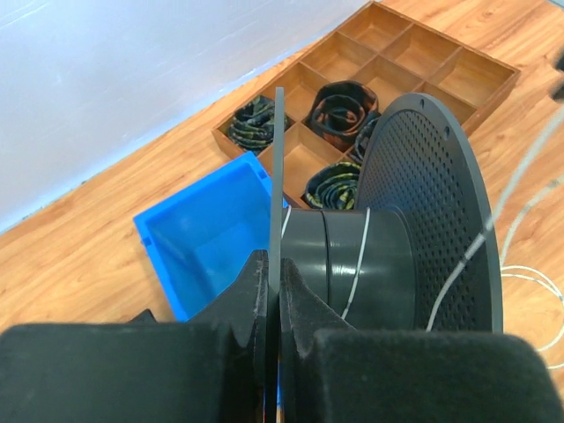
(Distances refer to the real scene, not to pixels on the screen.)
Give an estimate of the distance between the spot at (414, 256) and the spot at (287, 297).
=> 8.8 cm
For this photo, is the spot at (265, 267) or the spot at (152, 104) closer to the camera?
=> the spot at (265, 267)
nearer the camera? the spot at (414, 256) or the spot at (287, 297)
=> the spot at (287, 297)
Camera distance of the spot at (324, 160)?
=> 53.8 cm
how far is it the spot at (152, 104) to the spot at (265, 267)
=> 52.7 cm
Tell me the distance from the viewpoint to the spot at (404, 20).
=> 59.5 cm
